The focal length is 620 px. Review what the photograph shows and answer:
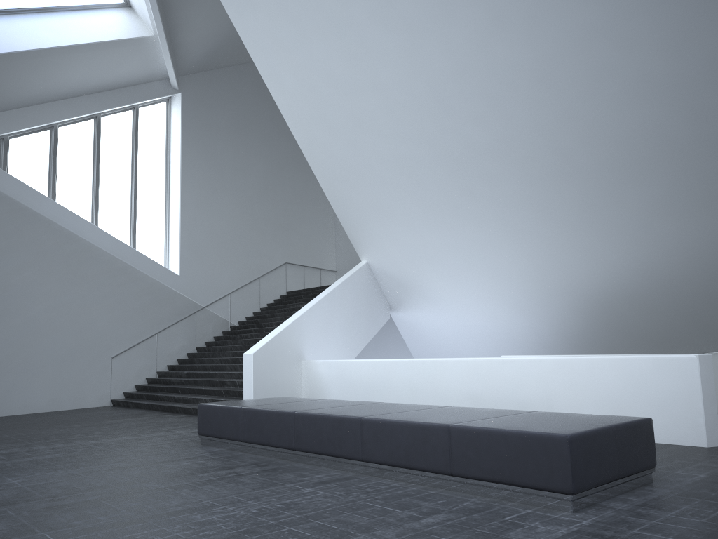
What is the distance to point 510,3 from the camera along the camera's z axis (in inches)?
323

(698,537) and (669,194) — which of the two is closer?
(698,537)

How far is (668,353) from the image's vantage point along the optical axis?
1202cm

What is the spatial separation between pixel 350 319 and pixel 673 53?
33.3ft

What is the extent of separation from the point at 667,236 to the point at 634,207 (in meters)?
0.70

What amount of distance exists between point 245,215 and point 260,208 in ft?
2.81

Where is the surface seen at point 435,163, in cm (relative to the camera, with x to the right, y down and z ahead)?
(147, -202, 1187)

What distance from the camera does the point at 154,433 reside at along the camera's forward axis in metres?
10.2

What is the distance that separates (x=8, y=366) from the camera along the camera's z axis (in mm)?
14409

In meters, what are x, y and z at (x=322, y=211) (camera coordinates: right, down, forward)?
(-1.51, -2.41, 25.94)

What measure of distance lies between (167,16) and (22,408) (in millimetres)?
10456

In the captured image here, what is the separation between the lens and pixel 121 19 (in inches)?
638

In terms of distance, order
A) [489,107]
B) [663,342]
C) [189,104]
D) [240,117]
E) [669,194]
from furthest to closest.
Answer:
[240,117] → [189,104] → [663,342] → [489,107] → [669,194]

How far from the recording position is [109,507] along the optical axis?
5.20 m

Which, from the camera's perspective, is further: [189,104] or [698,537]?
[189,104]

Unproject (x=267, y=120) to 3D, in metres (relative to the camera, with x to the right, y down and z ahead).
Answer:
(-3.44, -5.60, 23.37)

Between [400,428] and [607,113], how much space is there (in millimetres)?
5489

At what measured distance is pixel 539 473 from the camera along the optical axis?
4.80 meters

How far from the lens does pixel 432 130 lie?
36.7 ft

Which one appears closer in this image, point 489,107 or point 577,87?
point 577,87

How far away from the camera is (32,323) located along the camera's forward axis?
1498 cm

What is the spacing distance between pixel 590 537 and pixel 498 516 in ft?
2.45

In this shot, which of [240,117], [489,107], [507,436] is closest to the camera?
[507,436]
